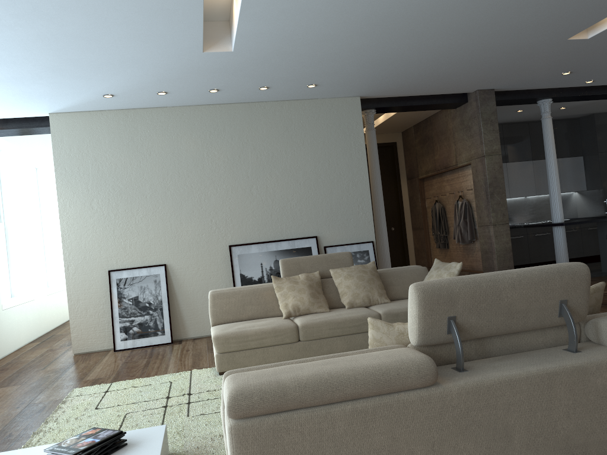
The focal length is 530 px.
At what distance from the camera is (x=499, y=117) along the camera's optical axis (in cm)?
1001

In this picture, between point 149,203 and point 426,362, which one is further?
point 149,203

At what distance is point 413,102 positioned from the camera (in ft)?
25.4

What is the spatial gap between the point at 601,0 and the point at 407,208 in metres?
5.98

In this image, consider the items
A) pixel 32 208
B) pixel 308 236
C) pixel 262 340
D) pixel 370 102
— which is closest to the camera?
pixel 262 340

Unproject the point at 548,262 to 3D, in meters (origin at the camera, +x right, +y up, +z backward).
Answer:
(4.79, -0.68, -10.30)

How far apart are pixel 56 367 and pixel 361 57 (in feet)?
15.6

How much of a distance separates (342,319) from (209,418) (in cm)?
173

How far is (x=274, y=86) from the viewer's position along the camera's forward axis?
637cm

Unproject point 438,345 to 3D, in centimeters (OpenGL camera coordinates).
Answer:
(55, -49, -216)

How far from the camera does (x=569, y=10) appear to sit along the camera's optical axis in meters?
4.91

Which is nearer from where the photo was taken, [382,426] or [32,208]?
[382,426]

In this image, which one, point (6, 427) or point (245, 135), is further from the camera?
point (245, 135)

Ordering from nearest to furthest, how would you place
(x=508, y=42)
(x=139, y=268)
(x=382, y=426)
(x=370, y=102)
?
(x=382, y=426), (x=508, y=42), (x=139, y=268), (x=370, y=102)

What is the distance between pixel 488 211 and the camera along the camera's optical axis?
302 inches

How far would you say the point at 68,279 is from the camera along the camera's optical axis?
647 cm

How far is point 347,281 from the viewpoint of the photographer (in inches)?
211

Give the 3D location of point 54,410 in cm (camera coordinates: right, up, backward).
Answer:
(-197, -145, -417)

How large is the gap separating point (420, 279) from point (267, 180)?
2.50m

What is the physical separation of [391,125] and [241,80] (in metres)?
4.37

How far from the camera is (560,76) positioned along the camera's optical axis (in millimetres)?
7361

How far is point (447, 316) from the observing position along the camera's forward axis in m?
2.07

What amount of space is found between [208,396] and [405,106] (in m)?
5.31
